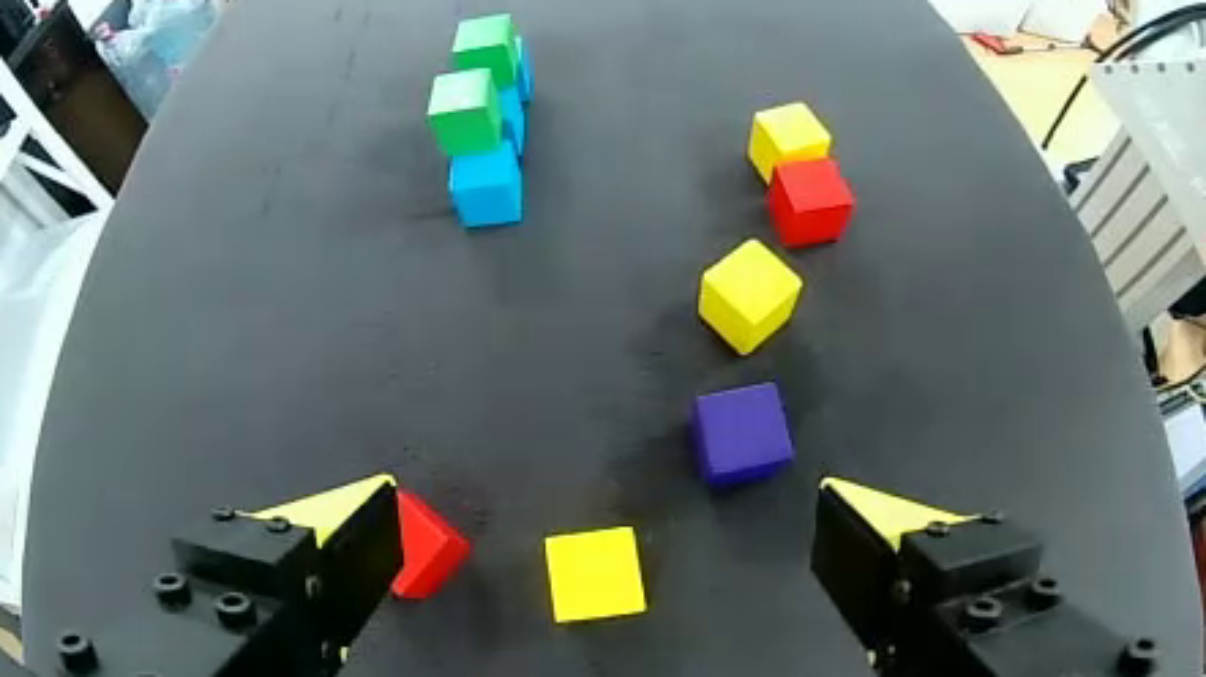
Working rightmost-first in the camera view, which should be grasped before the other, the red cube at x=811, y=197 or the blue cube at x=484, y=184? the red cube
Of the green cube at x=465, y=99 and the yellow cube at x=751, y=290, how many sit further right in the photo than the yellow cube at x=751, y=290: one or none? none
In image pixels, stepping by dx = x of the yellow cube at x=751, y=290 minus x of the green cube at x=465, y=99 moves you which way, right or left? right
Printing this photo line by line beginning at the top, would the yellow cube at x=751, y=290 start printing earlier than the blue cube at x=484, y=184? no
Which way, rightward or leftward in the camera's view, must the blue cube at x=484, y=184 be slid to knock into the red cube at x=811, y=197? rightward
